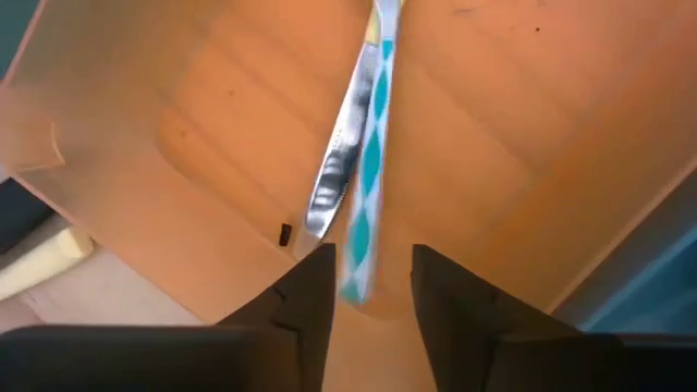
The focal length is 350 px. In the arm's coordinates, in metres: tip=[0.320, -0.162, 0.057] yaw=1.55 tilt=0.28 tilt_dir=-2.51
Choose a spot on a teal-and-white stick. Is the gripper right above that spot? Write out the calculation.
Teal-and-white stick: pixel (369, 180)
Spot straight below the gripper: (390, 218)
Gap right in the picture ≈ -0.009 m
Gap up in the picture ≈ 0.019 m
Picture right, in the arm's axes = (cos(yaw), sin(yaw)) = (cos(1.55), sin(1.55)) = (0.021, 1.000)
Picture up, in the arm's axes = (-sin(yaw), cos(yaw)) = (-1.000, 0.021)
Move = gap right × picture right + gap up × picture up = -0.009 × (0.021, 1.000) + 0.019 × (-1.000, 0.021) = (-0.019, -0.009) m
Goal = tip + move = (0.320, -0.162) + (-0.019, -0.009) = (0.301, -0.171) m
Length of the move = √((-0.019)² + (-0.009)²) = 0.021 m
Lined up (within 0.02 m)? 0.021 ≥ 0.02, so no
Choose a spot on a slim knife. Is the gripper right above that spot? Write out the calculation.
Slim knife: pixel (340, 163)
Spot straight below the gripper: (390, 218)
Gap right in the picture ≈ -0.025 m
Gap up in the picture ≈ 0.026 m
Picture right, in the arm's axes = (cos(yaw), sin(yaw)) = (cos(1.55), sin(1.55)) = (0.021, 1.000)
Picture up, in the arm's axes = (-sin(yaw), cos(yaw)) = (-1.000, 0.021)
Move = gap right × picture right + gap up × picture up = -0.025 × (0.021, 1.000) + 0.026 × (-1.000, 0.021) = (-0.027, -0.024) m
Goal = tip + move = (0.320, -0.162) + (-0.027, -0.024) = (0.293, -0.186) m
Length of the move = √((-0.027)² + (-0.024)²) = 0.036 m
Lined up (within 0.02 m)? 0.036 ≥ 0.02, so no
